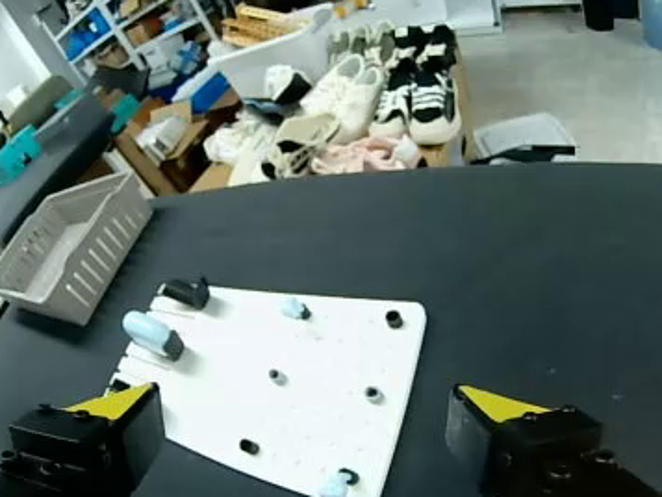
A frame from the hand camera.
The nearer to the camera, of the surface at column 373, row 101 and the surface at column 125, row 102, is the surface at column 373, row 101.
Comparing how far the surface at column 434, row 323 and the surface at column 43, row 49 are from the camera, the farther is the surface at column 43, row 49.
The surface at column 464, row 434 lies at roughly 3.6 inches from the camera.
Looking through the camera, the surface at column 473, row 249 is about 12.6 inches away.
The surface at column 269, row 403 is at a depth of 11.1 inches.
